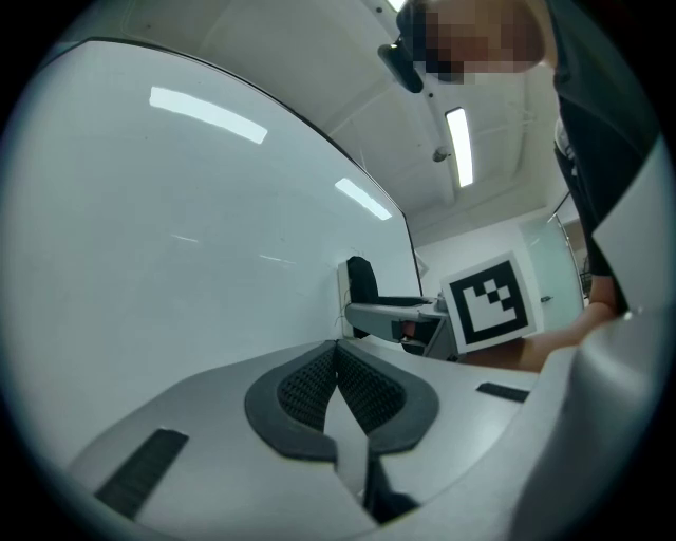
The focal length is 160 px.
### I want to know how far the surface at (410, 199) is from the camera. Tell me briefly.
Looks like 2.88 meters.

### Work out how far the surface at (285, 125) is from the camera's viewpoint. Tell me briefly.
The depth is 0.25 meters.

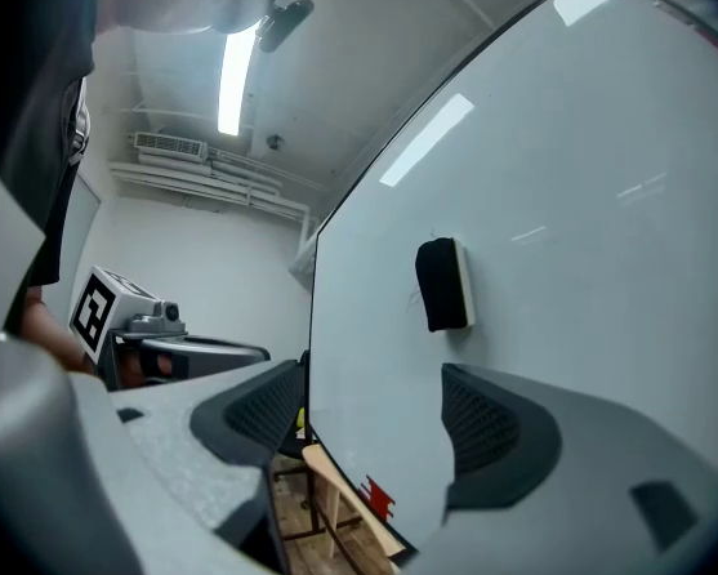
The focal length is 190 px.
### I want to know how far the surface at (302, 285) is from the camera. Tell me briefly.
Looks like 2.73 meters.

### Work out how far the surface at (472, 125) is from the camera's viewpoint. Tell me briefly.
The depth is 0.22 meters.

